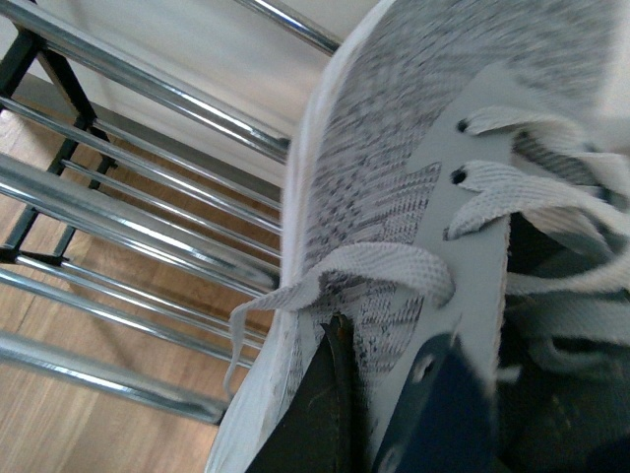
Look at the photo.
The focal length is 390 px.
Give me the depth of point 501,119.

8.9 cm

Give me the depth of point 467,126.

9.7 cm

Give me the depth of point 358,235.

10.3 cm

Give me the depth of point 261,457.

6.3 cm

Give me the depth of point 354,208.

10.9 cm

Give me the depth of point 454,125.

9.9 cm

